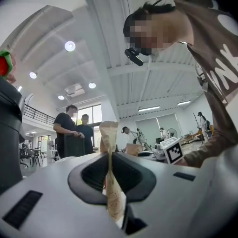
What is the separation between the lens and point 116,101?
2.979 meters

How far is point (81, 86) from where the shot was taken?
4244mm

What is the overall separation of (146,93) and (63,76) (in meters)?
4.982

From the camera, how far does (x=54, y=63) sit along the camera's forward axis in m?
2.352

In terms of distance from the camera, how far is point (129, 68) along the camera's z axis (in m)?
1.488

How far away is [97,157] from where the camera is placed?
83 millimetres

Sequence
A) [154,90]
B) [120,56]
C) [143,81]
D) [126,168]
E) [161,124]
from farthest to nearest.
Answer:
1. [161,124]
2. [154,90]
3. [143,81]
4. [120,56]
5. [126,168]

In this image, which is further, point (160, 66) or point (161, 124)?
point (161, 124)

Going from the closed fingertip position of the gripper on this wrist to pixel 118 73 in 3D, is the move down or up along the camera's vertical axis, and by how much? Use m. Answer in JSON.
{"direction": "up", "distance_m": 1.128}

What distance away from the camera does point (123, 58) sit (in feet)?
4.332

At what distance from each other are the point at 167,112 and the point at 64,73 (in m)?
7.666

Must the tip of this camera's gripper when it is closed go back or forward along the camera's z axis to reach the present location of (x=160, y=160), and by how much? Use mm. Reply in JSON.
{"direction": "forward", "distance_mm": 95}

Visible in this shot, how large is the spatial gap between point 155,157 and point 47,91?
682.5 centimetres

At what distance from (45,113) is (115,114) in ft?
17.487

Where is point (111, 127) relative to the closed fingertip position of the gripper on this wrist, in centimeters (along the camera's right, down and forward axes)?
(-0.4, -3.7, 0.4)

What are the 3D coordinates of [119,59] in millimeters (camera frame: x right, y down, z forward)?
(57, -1350, 1327)

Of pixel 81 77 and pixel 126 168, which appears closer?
pixel 126 168

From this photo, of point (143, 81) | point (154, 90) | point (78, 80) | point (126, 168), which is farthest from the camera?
point (78, 80)

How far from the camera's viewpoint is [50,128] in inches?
155.81

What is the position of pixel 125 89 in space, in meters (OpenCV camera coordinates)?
(0.254, -1.025, 2.393)

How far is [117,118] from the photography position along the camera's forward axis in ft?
14.159

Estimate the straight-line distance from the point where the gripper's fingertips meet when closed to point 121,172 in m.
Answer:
0.037

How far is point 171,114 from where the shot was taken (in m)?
5.035

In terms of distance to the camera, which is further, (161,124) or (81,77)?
(161,124)

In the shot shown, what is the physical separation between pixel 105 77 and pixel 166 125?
17.548 feet

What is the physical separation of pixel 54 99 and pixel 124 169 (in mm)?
7060

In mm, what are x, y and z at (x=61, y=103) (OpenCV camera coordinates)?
(-5142, -1420, 4959)
